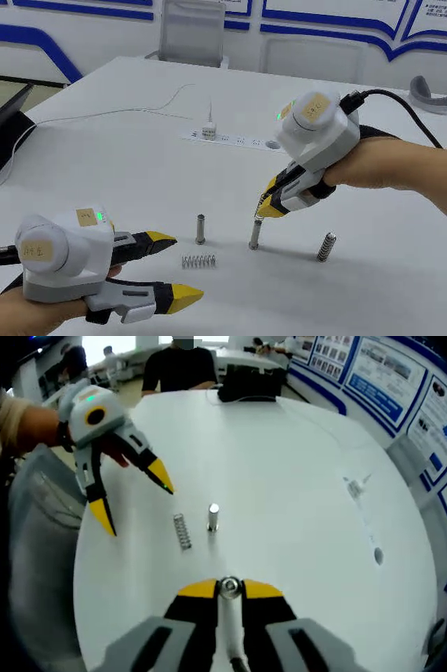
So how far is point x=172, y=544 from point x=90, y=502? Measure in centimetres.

12.8 cm

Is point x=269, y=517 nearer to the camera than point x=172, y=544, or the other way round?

point x=172, y=544

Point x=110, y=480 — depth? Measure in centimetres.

27.4 cm

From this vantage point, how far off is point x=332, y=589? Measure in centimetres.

19.8 cm

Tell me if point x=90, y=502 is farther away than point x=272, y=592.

yep

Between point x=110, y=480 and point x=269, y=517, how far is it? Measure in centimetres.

31.1 cm

